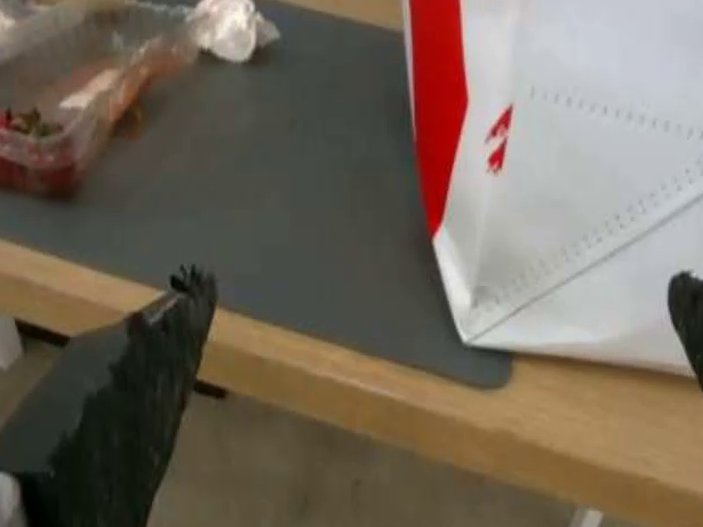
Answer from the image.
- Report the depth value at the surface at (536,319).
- 9.9 inches
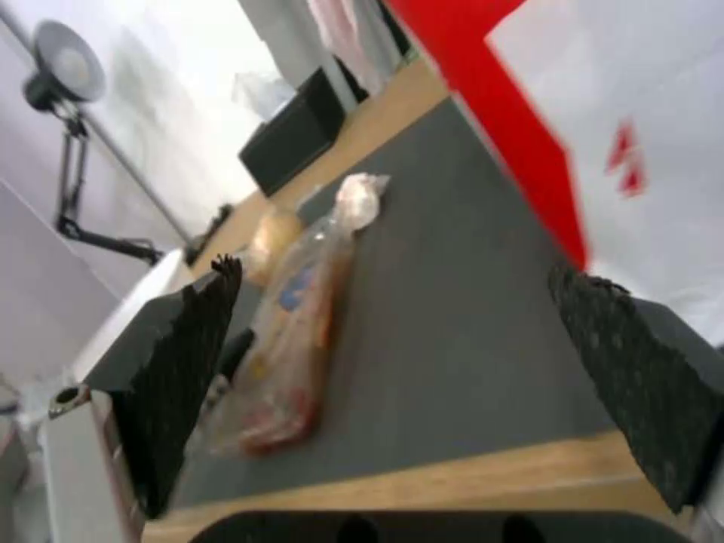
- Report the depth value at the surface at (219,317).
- 4.1 inches
